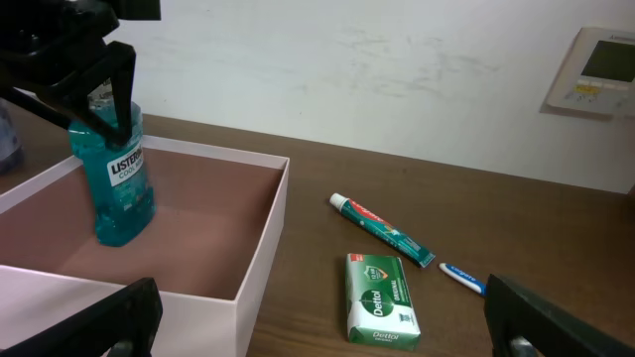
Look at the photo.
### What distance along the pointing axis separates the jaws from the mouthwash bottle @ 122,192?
Roughly 19.3 centimeters.

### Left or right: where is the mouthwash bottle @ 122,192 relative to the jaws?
Left.

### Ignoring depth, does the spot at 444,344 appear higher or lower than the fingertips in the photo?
Lower.

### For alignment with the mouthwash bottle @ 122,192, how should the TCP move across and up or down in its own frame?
Left 18.1 centimeters, down 6.6 centimeters.

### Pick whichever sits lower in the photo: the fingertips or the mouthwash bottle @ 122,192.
The fingertips.

